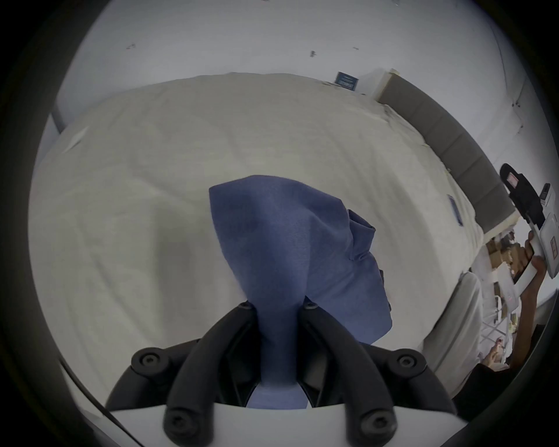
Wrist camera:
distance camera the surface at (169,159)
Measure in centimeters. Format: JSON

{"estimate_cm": 23.2}

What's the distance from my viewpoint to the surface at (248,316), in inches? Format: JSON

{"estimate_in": 3.2}

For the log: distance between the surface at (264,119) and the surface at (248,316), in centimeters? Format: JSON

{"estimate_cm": 40.3}

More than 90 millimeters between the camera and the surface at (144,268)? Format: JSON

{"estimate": true}

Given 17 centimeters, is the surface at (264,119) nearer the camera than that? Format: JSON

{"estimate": false}

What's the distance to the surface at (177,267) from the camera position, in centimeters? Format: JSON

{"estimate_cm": 17.1}

